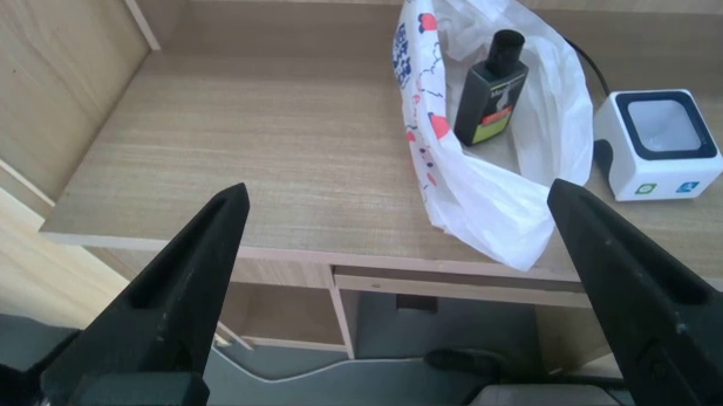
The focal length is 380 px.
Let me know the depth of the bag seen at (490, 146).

Close to 438 mm.

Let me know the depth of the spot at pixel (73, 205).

Close to 404 mm.

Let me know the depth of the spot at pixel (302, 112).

Close to 473 mm.

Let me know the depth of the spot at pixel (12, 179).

Close to 381 mm.

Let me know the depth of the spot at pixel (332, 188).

Close to 408 mm.

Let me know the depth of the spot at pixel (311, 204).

Close to 397 mm.

